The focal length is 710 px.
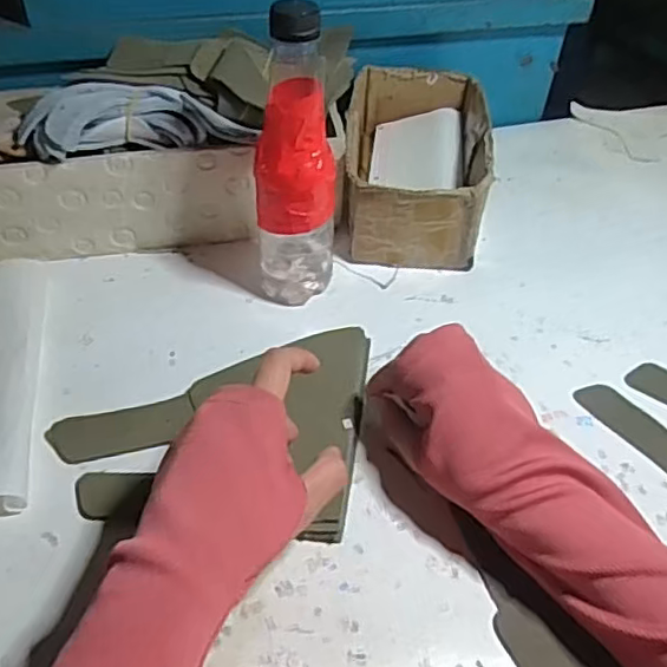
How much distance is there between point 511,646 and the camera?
379 millimetres

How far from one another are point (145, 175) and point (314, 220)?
141mm

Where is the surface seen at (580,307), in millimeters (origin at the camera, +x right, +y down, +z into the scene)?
(188, -20, 537)

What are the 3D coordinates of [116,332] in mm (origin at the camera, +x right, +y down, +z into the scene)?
(-157, -1, 510)

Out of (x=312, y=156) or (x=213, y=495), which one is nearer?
(x=213, y=495)

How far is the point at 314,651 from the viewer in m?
0.38

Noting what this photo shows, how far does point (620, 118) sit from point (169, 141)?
478 millimetres

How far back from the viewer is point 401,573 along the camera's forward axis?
0.41 meters

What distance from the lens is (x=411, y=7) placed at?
595mm

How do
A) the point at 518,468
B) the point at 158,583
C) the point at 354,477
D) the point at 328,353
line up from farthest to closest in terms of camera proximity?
the point at 328,353, the point at 354,477, the point at 518,468, the point at 158,583

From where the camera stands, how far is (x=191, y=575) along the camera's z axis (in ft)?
1.00

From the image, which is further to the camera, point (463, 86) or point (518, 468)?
point (463, 86)

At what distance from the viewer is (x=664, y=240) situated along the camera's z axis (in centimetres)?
59.0

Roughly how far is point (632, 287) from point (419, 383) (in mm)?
244

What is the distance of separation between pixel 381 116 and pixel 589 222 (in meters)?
0.22

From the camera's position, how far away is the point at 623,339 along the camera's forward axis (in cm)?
52.6

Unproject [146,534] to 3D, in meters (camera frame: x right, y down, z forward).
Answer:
(-0.082, 0.088, 0.315)

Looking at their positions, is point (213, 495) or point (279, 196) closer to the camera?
point (213, 495)

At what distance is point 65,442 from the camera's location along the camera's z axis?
448mm

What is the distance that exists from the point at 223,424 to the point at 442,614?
0.16 metres

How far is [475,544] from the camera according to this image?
1.366 ft

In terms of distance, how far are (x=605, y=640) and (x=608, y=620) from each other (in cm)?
1.4

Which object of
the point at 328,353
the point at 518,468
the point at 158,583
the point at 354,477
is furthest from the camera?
the point at 328,353
